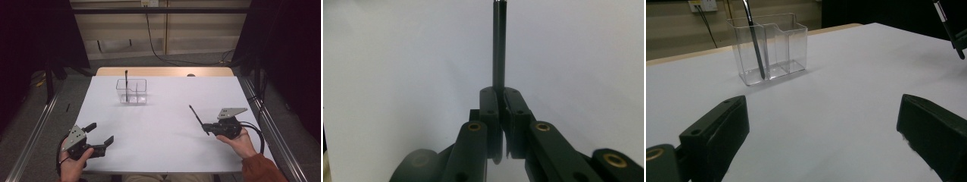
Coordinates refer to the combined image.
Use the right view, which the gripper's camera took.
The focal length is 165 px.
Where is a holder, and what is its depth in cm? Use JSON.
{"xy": [775, 48], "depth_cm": 27.9}
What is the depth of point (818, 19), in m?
1.952
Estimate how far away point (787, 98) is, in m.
0.266
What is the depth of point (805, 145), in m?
0.196
